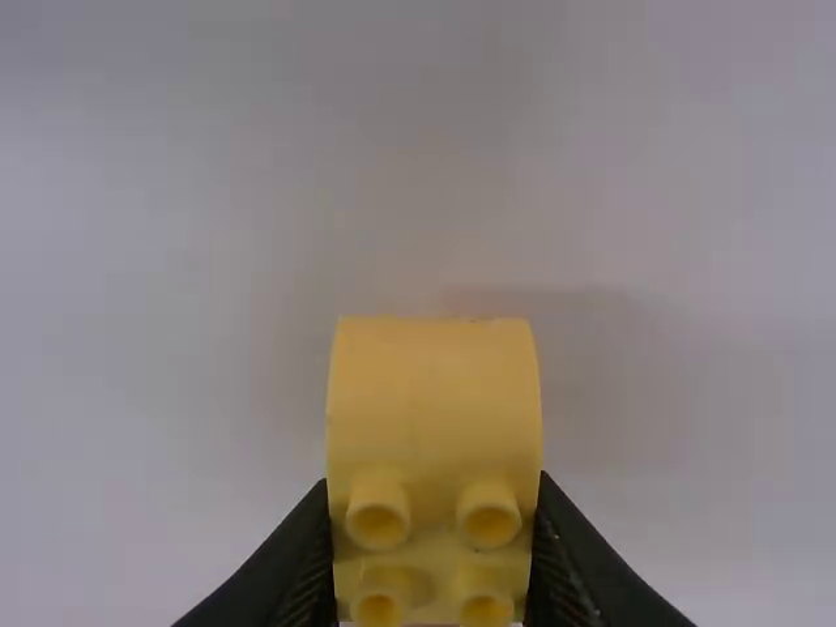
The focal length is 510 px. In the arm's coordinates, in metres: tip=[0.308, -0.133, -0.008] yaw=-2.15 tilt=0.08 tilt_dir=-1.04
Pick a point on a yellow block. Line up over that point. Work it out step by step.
Yellow block: at (434, 406)
Spot straight below the gripper: (431, 503)
Offset right in the image ≈ 0.000 m
Offset up in the image ≈ 0.025 m
Image right, in the arm's axes = (cos(yaw), sin(yaw)) = (cos(-2.15), sin(-2.15)) = (-0.547, -0.837)
Image up, in the arm's axes = (-sin(yaw), cos(yaw)) = (0.837, -0.547)
Move = offset right · image right + offset up · image up = 0.000 · (-0.547, -0.837) + 0.025 · (0.837, -0.547) = (0.021, -0.014) m
Target = tip + move = (0.308, -0.133) + (0.021, -0.014) = (0.329, -0.147) m
Distance to move = √(0.021² + (-0.014)²) = 0.025 m
Already lined up (within 0.02 m)? 0.025 ≥ 0.02, so no
